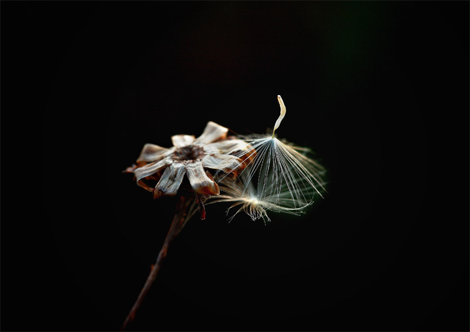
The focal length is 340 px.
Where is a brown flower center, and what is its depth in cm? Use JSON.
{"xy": [188, 154], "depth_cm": 3.9}
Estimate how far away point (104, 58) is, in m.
0.05
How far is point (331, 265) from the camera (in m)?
0.05
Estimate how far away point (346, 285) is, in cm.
5.2
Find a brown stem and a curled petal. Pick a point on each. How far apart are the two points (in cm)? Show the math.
Brown stem: pixel (161, 256), depth ≈ 3.9 cm
Curled petal: pixel (227, 146), depth ≈ 3.8 cm
Offset in the image plane ≈ 1.5 cm
Depth offset = 3.9 - 3.8 = 0.1 cm
Total distance = sqrt(offset in the image plane^2 + depth offset^2) = sqrt(1.5^2 + 0.1^2) = 1.5 cm
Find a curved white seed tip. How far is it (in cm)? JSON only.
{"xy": [281, 115], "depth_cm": 3.3}
